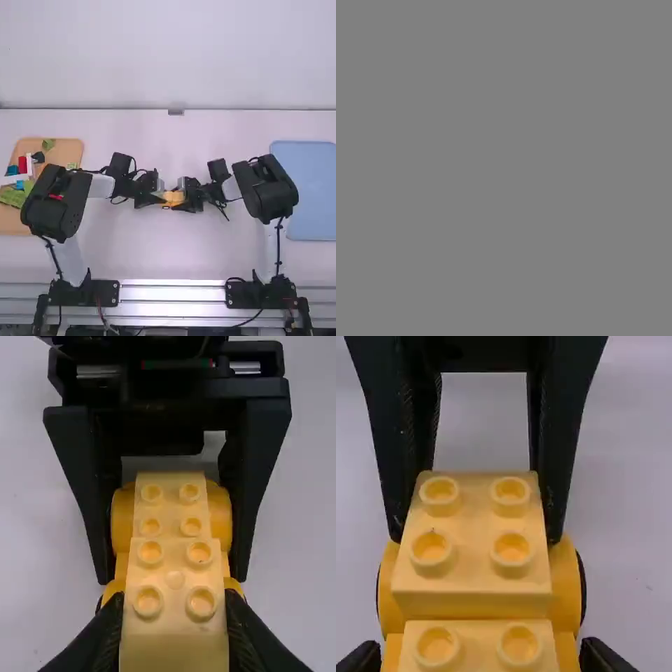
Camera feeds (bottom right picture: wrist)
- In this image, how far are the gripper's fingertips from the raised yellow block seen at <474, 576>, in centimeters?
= 4
